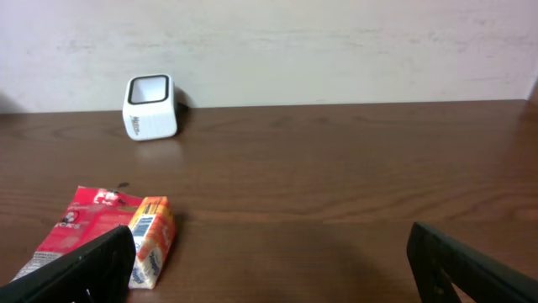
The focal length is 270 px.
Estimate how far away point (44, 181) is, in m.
0.402
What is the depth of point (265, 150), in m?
0.449
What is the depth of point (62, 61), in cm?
56.7
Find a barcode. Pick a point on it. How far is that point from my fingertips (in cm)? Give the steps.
Where the fingertips would meet: pixel (265, 250), depth ≈ 9.5 cm
Barcode: pixel (145, 222), depth ≈ 25.3 cm
Forward = object depth − fingertip depth = 25.3 − 9.5 = 15.8 cm
Right of the fingertips ≈ -11.3 cm
Down from the fingertips ≈ 3.2 cm
Distance = √(forward² + right² + down²) = √(15.8² + (-11.3)² + 3.2²) = 19.7 cm
